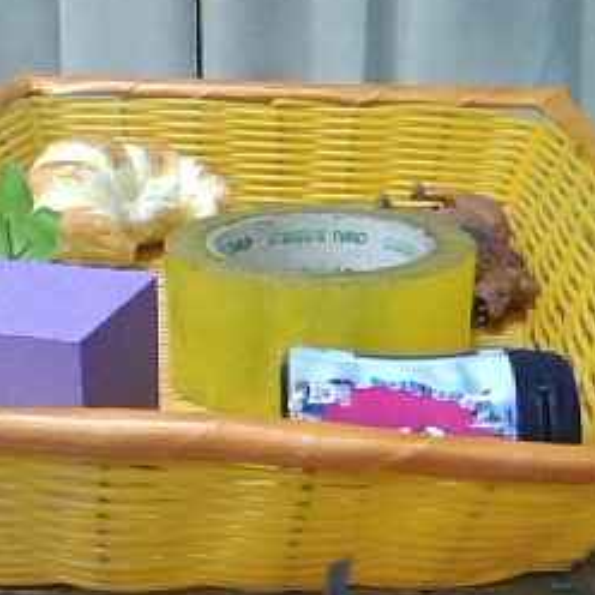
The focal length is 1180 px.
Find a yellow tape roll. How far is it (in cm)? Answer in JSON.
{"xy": [320, 301], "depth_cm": 37.1}
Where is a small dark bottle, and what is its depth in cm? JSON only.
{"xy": [435, 394], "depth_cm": 30.9}
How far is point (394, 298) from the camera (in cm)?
37.7
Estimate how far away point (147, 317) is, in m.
0.339
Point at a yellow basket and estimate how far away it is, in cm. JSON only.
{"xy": [185, 485], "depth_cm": 26.2}
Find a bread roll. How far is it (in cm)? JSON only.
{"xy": [123, 188], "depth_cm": 53.1}
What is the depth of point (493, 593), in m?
0.312
